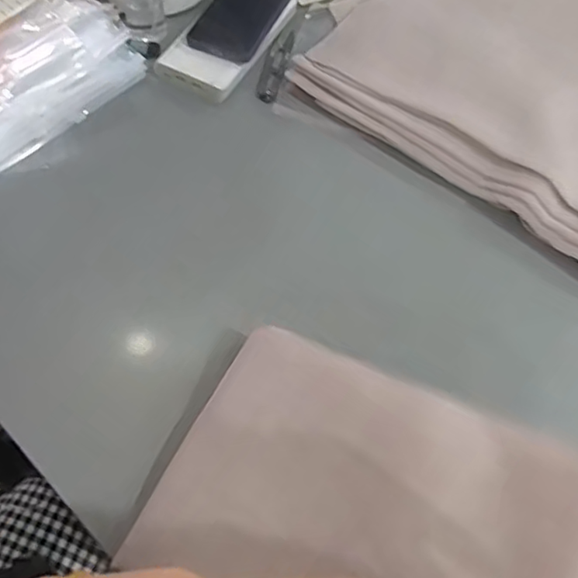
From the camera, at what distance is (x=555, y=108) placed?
555mm

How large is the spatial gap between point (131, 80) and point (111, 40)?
0.04 metres

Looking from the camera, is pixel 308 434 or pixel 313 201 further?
pixel 313 201

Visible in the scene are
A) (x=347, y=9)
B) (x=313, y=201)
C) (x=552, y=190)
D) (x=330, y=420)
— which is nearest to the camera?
(x=330, y=420)

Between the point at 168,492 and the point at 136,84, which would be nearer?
the point at 168,492

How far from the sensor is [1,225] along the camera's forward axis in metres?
0.53

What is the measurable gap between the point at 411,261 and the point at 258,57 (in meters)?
0.26

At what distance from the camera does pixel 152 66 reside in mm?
585

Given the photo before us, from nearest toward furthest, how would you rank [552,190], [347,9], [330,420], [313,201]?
[330,420] < [552,190] < [313,201] < [347,9]

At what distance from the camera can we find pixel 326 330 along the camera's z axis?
1.862ft

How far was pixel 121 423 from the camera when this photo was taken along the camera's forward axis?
21.95 inches

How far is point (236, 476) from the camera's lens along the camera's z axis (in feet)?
1.22

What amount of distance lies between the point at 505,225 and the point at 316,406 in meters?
0.26

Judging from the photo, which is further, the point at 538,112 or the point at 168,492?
the point at 538,112

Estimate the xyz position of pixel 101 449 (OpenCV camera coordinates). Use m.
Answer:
(-0.181, 0.154, 0.545)

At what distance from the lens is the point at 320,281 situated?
0.57 m

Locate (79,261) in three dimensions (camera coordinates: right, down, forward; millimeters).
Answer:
(-207, -28, 555)

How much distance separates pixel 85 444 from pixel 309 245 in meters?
0.29

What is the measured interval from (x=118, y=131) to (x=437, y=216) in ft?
1.03

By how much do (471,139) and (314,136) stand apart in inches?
5.43

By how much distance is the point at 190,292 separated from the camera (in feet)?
1.90

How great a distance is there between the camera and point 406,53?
0.58m

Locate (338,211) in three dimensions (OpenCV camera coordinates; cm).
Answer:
(4.5, -7.3, 55.9)
